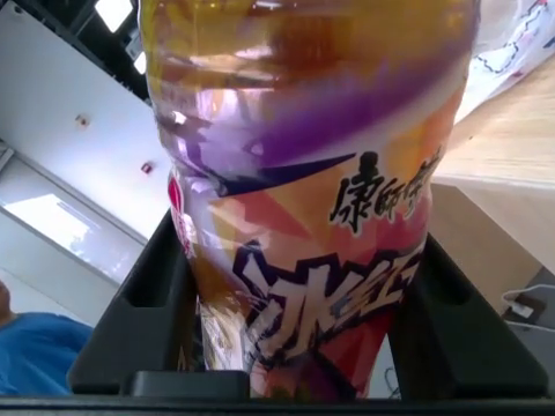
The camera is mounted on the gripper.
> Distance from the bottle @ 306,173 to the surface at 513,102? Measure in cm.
That's roughly 42.6 centimeters.
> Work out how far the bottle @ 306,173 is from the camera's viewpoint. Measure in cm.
I'd estimate 6.3 centimeters.
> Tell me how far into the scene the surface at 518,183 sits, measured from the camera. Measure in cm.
Estimated at 33.1 centimeters.
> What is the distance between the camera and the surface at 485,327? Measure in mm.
That's 76 millimeters.
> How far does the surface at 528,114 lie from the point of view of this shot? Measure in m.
It's 0.372 meters away.
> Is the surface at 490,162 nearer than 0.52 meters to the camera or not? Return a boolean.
true
